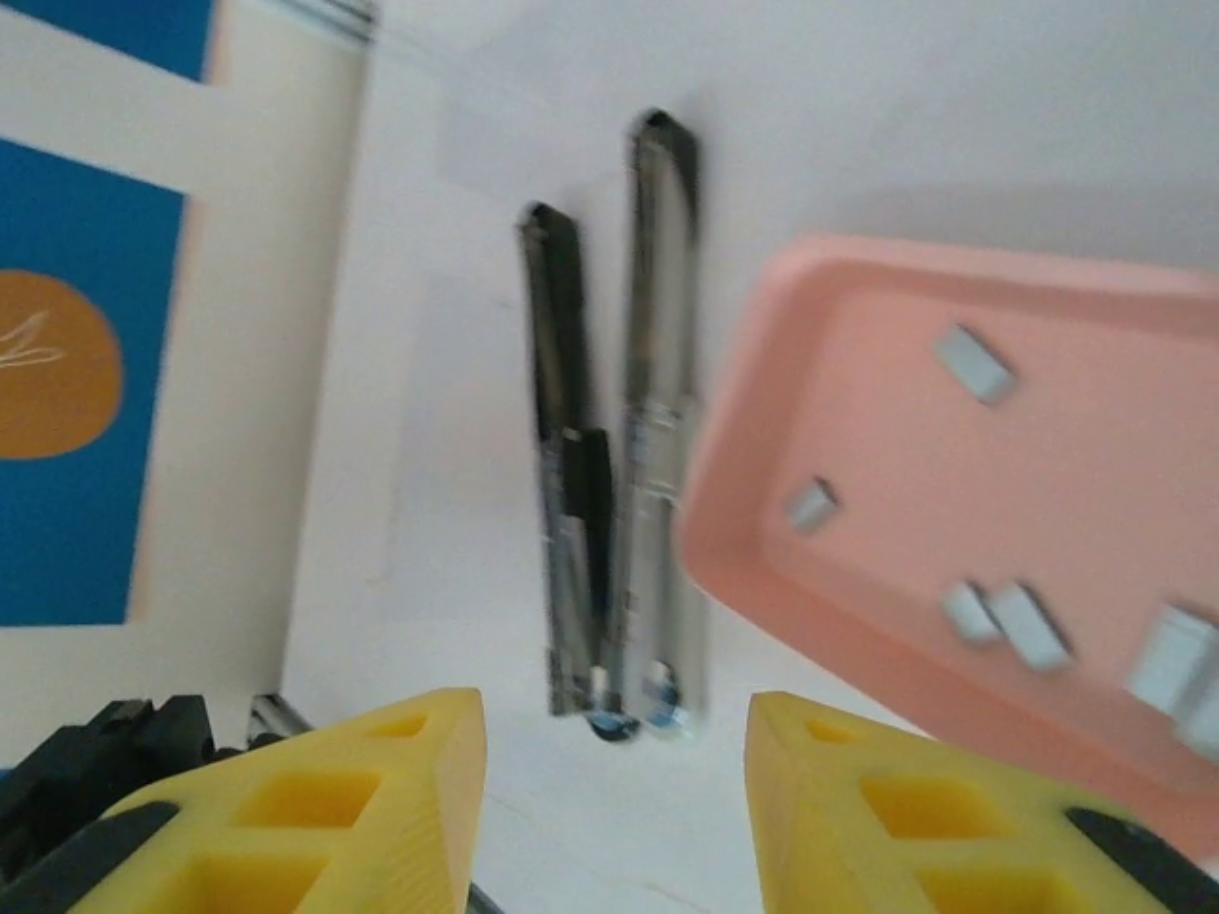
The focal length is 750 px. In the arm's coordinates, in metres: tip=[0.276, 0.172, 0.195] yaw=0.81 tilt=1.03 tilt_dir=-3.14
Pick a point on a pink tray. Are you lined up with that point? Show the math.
Pink tray: pixel (1077, 486)
Where the gripper would land, going straight down: (1094, 664)
Error right in the picture ≈ 0.001 m
Error up in the picture ≈ 0.052 m
Picture right, in the arm's axes = (cos(yaw), sin(yaw)) = (cos(0.81), sin(0.81)) = (0.689, 0.724)
Picture up, in the arm's axes = (-sin(yaw), cos(yaw)) = (-0.724, 0.689)
Move = error right * picture right + error up * picture up = 0.001 * (0.689, 0.724) + 0.052 * (-0.724, 0.689) = (-0.037, 0.037) m
Goal = tip + move = (0.276, 0.172) + (-0.037, 0.037) = (0.239, 0.209) m
Length of the move = sqrt((-0.037)^2 + 0.037^2) = 0.052 m
Lined up (within 0.02 m)? 0.052 >= 0.02, so no
